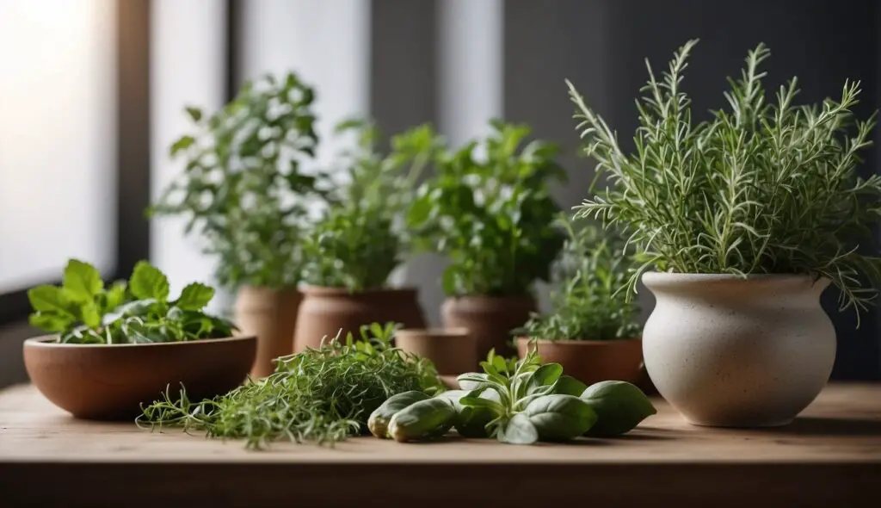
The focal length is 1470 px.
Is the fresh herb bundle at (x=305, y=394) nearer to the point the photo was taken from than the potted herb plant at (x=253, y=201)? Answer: Yes.
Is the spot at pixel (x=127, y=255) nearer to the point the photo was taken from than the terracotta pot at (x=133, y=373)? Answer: No.
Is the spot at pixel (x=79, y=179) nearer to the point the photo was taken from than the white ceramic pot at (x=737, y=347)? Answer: No.
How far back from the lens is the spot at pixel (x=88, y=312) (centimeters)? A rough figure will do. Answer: Roughly 117 centimeters.
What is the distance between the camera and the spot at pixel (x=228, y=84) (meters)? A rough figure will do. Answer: The camera is 2.01 meters from the spot at pixel (x=228, y=84).
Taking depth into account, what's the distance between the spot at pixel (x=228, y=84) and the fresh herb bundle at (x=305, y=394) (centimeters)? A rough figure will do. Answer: About 107 centimeters, straight-line.
